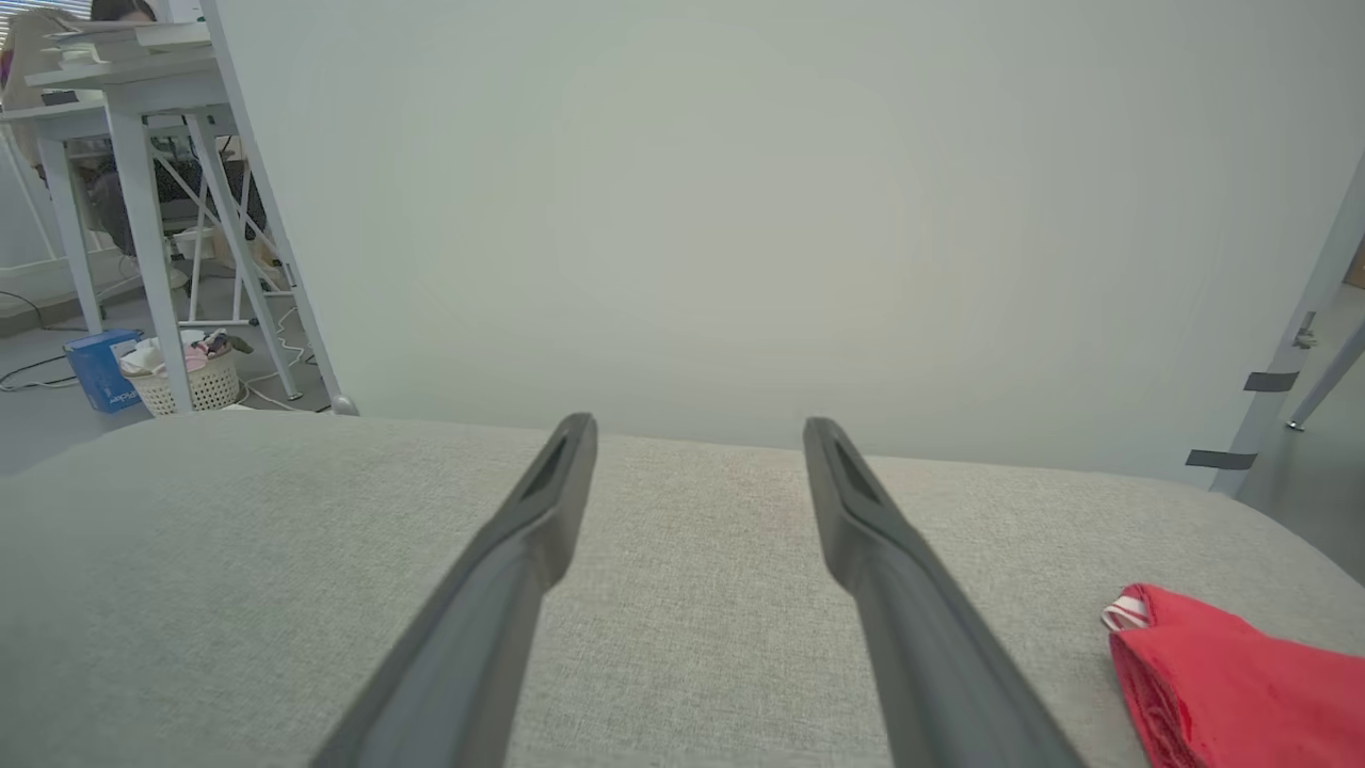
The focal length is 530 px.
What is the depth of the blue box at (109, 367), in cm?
148.8
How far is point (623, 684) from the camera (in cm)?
24.1
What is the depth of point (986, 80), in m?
0.447
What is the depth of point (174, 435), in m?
0.499
